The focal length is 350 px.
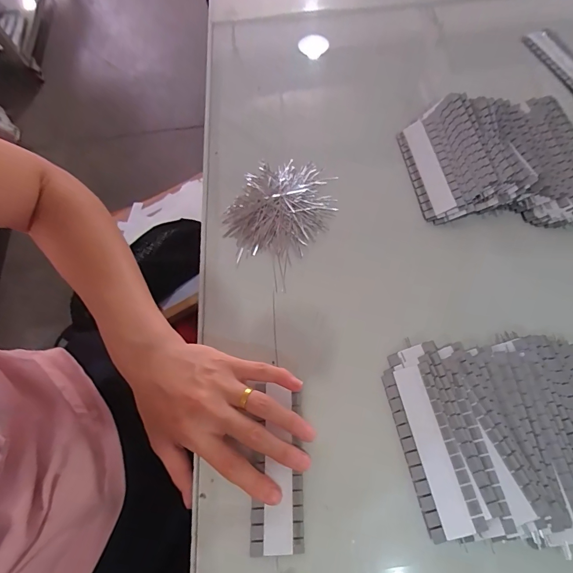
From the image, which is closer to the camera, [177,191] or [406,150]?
[406,150]

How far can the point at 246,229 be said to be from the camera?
37.8cm

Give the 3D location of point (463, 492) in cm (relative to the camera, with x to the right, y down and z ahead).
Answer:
(12.8, 14.8, 21.9)

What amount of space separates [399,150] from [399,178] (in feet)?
0.122

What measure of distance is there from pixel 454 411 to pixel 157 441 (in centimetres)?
23.8

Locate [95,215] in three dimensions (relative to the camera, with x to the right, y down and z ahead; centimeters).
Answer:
(-16.9, -5.9, 36.4)

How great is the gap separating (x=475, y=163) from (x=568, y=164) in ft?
0.313

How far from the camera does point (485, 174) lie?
34.7 centimetres

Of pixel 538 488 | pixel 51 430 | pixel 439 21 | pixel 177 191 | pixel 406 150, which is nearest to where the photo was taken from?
pixel 538 488

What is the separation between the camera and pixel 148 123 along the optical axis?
6.453ft

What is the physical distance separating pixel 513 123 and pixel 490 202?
0.106 meters

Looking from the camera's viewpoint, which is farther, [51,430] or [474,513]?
[51,430]

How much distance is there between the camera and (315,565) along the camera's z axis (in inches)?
8.79

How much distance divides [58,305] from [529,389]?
1.396 meters

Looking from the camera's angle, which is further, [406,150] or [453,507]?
[406,150]

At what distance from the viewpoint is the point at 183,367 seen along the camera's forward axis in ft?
0.934

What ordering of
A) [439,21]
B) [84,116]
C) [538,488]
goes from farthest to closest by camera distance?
[84,116] → [439,21] → [538,488]

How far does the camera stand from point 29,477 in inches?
11.36

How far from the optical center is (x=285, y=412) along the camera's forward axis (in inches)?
10.24

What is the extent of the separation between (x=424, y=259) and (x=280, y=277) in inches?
6.28

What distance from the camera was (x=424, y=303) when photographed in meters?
0.394

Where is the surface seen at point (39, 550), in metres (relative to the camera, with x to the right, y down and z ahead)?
(-0.194, 0.213, 0.282)

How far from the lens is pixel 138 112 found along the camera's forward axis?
6.651ft
